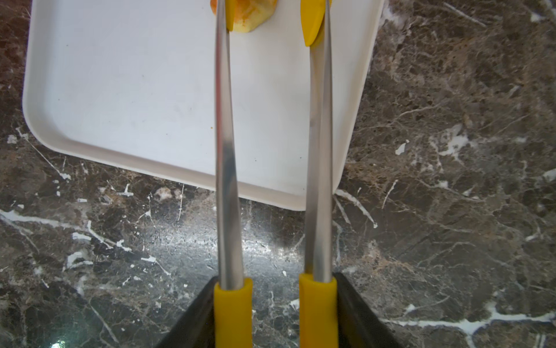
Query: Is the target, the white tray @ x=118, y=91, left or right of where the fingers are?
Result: left
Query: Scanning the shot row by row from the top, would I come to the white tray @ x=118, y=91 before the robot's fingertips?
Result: yes
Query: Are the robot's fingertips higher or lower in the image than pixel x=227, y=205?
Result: lower
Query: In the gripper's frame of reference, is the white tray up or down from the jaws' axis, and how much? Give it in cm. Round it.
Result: up 7 centimeters
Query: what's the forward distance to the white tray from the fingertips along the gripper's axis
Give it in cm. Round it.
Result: 12 centimeters
